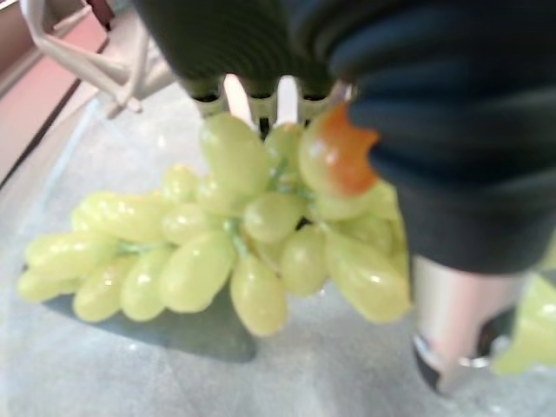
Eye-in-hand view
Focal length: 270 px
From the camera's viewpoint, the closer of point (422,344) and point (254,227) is point (422,344).
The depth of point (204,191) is 0.114 m.
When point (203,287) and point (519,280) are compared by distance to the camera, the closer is point (519,280).
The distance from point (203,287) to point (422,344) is 0.082 m.
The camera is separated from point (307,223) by 0.118 m.
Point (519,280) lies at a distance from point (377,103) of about 0.046 m.
